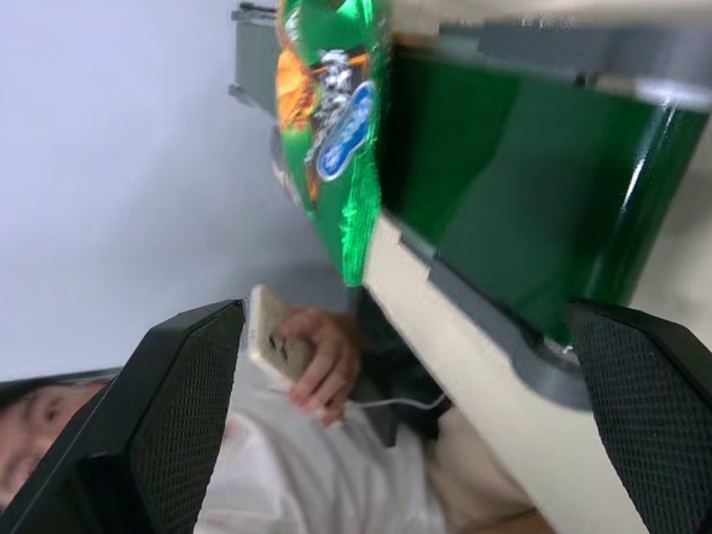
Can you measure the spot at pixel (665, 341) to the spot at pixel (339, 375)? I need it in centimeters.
around 45.6 centimeters
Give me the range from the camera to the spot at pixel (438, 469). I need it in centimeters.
around 72.4 centimeters
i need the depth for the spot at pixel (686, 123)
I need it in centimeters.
around 12.2 centimeters
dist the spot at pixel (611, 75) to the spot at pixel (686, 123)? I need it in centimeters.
around 2.3 centimeters
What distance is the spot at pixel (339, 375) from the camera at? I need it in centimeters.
around 51.2 centimeters
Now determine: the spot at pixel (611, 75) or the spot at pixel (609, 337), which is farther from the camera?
the spot at pixel (611, 75)
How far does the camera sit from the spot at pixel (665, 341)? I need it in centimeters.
around 7.3 centimeters
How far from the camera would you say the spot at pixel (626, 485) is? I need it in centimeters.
around 7.9 centimeters
